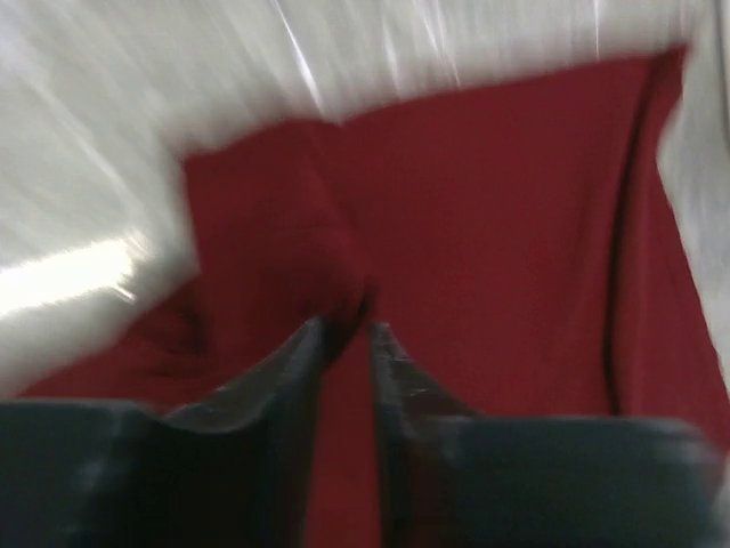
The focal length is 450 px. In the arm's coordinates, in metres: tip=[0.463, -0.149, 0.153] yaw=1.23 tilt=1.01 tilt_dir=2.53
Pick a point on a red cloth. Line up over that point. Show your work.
Red cloth: pixel (505, 216)
Spot straight below the gripper: (270, 319)
Error right in the image: about 0.175 m
Error up in the image: about 0.079 m
Image right, in the arm's axes = (cos(yaw), sin(yaw)) = (cos(1.23), sin(1.23)) = (0.334, 0.942)
Image up, in the arm's axes = (-sin(yaw), cos(yaw)) = (-0.942, 0.334)
Move = error right * image right + error up * image up = 0.175 * (0.334, 0.942) + 0.079 * (-0.942, 0.334) = (-0.016, 0.191) m
New position = tip + move = (0.463, -0.149) + (-0.016, 0.191) = (0.447, 0.042) m
Distance to move = sqrt((-0.016)^2 + 0.191^2) = 0.192 m
Lined up before the move (within 0.02 m)? 0.192 >= 0.02, so no
